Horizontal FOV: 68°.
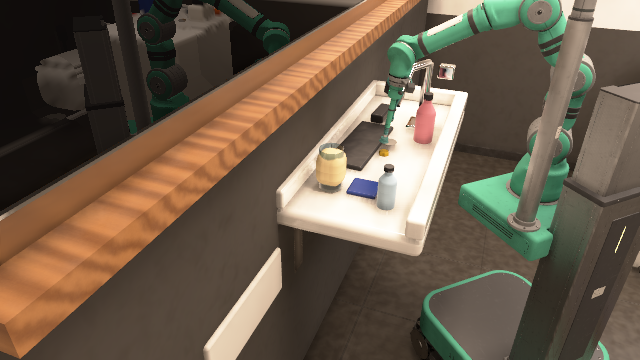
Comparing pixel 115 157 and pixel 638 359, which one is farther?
pixel 638 359

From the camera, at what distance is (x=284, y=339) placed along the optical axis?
163.6 centimetres

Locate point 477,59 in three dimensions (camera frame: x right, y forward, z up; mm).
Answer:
(1052, 3191, 805)

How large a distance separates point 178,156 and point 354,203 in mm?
691

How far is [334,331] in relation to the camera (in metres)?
2.041

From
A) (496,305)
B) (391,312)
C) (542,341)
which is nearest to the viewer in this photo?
(542,341)

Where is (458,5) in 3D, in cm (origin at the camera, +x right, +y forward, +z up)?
(89.2, 307.7, 112.4)

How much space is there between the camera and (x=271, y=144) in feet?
4.010

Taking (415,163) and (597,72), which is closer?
(415,163)

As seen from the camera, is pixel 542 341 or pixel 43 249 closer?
pixel 43 249

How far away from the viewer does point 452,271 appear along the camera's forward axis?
2.381 meters

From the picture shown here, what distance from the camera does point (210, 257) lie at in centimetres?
103.5

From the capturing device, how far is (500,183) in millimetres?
1541

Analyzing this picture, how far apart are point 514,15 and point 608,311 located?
93.5cm

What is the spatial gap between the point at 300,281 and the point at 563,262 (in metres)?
0.835

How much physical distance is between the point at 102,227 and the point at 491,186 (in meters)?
1.234

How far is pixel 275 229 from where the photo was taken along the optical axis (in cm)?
136.2

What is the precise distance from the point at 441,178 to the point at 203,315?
30.90 inches

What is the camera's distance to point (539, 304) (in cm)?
141.5

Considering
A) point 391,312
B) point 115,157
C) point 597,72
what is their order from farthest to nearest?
1. point 597,72
2. point 391,312
3. point 115,157

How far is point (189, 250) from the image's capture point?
0.949 metres

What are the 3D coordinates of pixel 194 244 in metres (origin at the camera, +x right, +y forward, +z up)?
(-0.253, 0.962, -0.130)

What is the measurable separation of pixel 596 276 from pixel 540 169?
1.168ft
